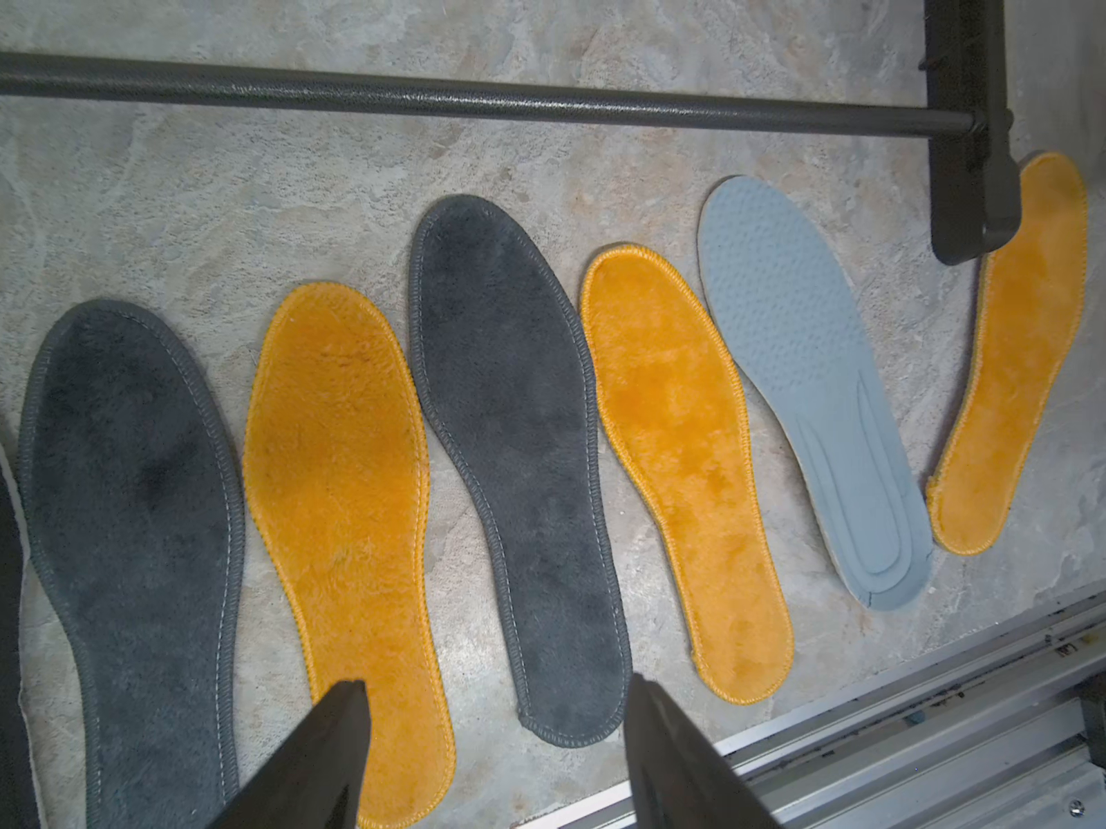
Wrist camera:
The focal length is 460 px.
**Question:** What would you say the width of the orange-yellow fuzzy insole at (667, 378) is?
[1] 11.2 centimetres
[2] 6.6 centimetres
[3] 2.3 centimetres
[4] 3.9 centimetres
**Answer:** 2

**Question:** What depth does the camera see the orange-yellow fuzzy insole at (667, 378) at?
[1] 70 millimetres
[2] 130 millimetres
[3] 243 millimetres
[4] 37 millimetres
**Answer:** 3

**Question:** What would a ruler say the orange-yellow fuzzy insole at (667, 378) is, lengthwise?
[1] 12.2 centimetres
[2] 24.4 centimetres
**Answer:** 2

